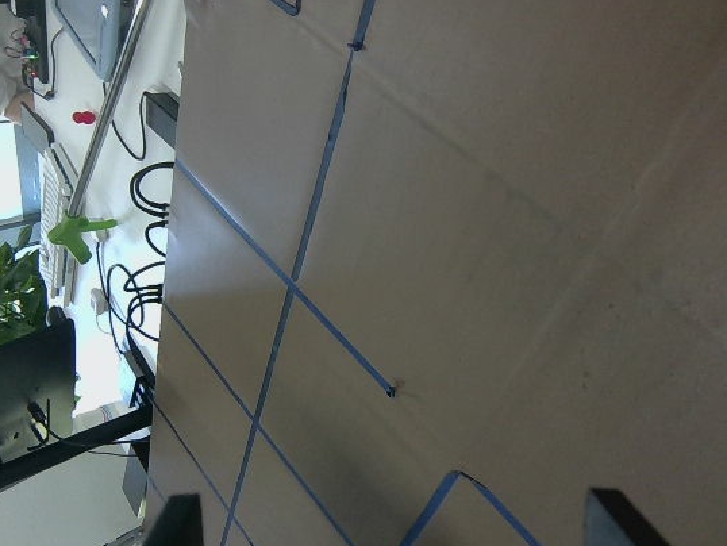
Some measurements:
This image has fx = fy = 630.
Pixel (x=585, y=485) has a depth from the camera of 17.5in.
Pixel (x=707, y=533) is at a depth of 15.2in.
The distance separating pixel (x=222, y=212) and pixel (x=327, y=220) is roughly 7.2in.
Between pixel (x=222, y=212) and pixel (x=549, y=38), the lens is nearest to pixel (x=549, y=38).
Measured from the camera, pixel (x=65, y=34) is 41.5in away.
In terms of distance to the camera, between pixel (x=418, y=179) and pixel (x=327, y=220) the larger belongs to pixel (x=327, y=220).
